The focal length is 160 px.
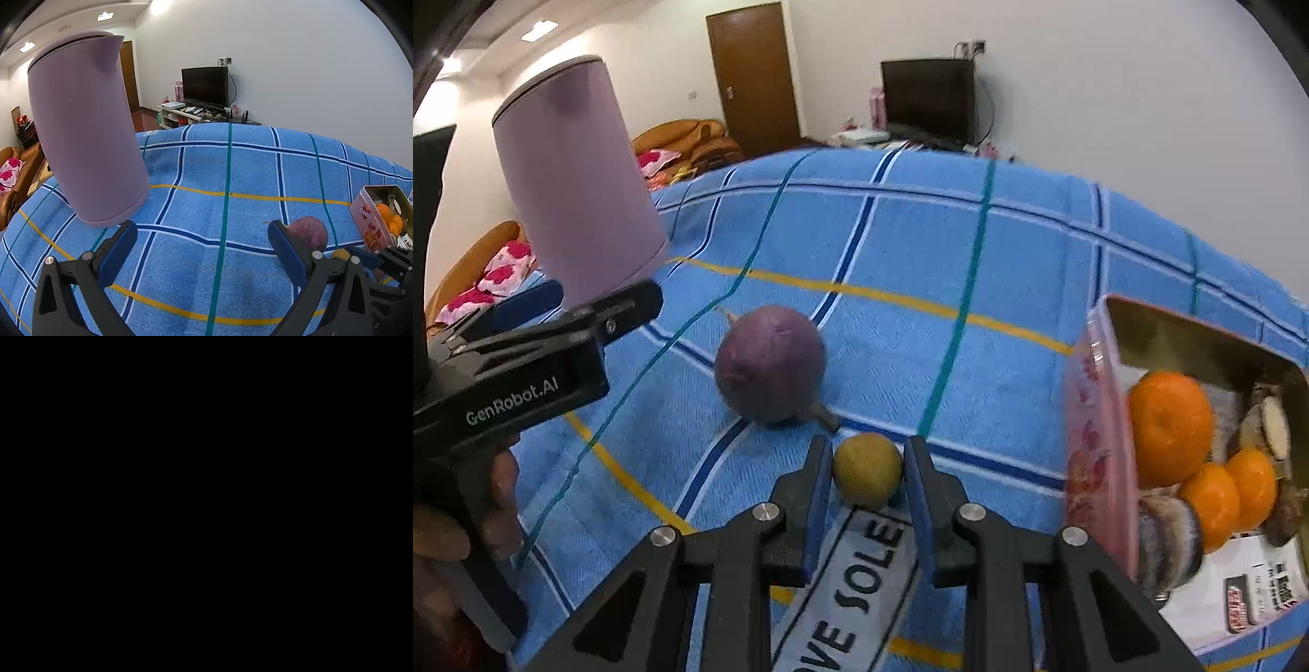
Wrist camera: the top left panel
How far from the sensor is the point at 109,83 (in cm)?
11.7

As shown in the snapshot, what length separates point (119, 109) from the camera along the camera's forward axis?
14.5cm

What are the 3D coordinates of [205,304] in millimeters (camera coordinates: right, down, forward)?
(3, 112, 106)

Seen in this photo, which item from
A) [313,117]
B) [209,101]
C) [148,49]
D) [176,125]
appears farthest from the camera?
[148,49]

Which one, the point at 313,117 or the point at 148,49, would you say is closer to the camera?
the point at 313,117

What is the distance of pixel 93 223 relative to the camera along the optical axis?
0.17 m

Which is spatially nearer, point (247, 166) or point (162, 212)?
point (162, 212)

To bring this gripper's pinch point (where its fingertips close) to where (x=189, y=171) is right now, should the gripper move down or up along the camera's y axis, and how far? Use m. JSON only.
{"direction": "up", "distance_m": 0.042}

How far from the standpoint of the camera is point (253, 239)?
6.29 inches

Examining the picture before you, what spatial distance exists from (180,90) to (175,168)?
2131 millimetres

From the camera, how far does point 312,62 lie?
74.6 cm

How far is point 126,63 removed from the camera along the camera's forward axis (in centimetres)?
292.4

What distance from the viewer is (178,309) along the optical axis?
0.10 meters

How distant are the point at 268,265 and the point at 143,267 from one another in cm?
12.5

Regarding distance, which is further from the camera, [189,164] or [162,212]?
[189,164]

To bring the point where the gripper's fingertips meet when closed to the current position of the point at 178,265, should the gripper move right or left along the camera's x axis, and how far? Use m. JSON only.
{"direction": "left", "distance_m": 0.023}

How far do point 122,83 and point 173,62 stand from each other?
8.423ft

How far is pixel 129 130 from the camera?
17.4 cm

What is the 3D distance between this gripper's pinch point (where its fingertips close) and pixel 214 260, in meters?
0.05

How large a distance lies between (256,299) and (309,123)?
1368 mm

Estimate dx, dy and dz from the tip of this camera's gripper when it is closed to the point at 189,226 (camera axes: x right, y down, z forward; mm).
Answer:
(-13, 20, 40)

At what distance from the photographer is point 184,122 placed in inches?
75.13

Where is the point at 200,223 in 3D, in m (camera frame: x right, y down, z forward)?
(-0.002, 0.053, 0.174)

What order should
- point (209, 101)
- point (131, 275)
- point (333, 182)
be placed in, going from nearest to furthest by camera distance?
point (131, 275)
point (333, 182)
point (209, 101)

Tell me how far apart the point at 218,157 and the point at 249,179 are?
2.26 inches

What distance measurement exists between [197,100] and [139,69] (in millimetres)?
2619

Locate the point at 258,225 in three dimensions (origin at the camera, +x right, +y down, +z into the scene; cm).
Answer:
(6.7, 5.8, 17.5)
